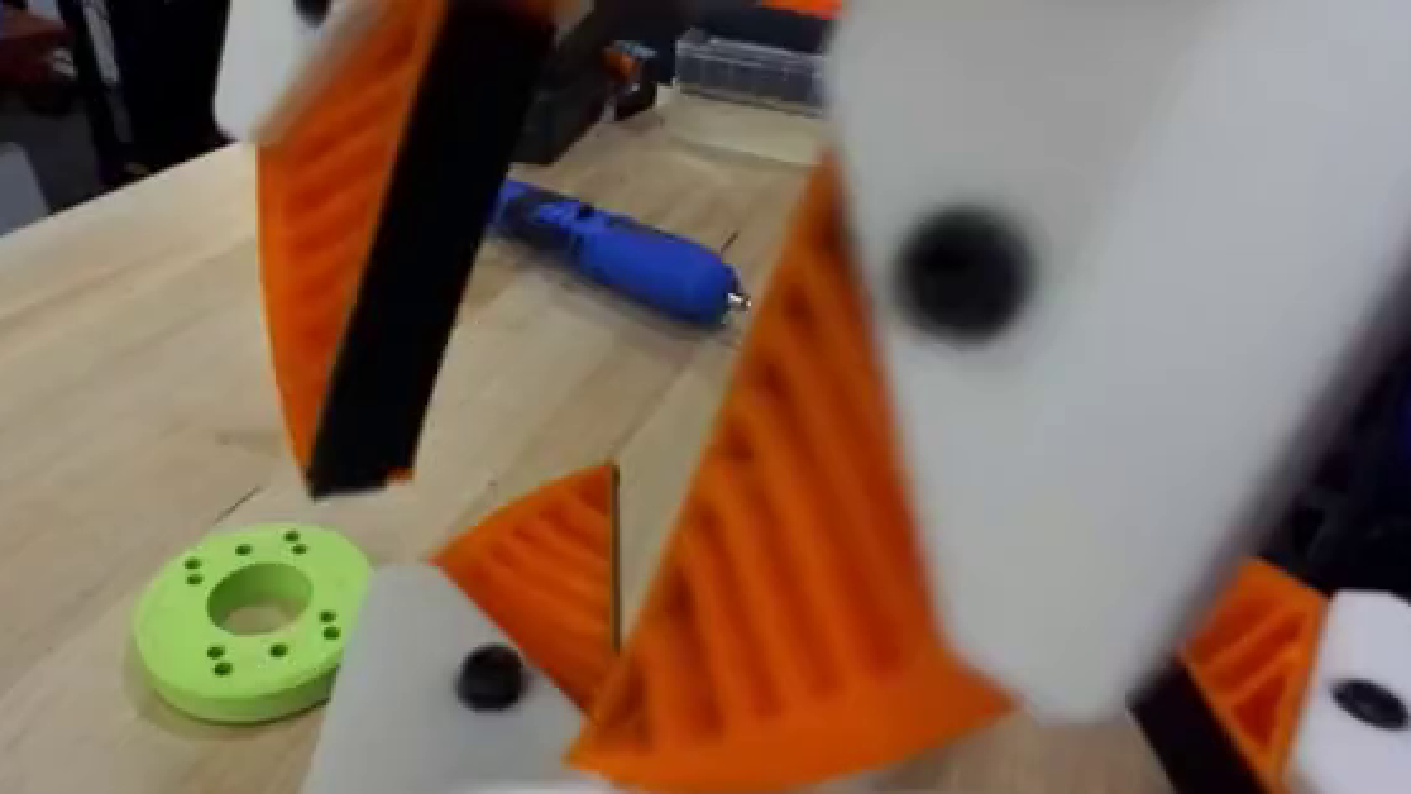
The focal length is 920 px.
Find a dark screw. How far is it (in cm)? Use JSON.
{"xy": [494, 678], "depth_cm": 11.0}
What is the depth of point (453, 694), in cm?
11.0
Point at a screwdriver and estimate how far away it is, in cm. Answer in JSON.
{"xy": [638, 261], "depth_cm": 57.5}
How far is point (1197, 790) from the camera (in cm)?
17.5
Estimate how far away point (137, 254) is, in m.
0.605
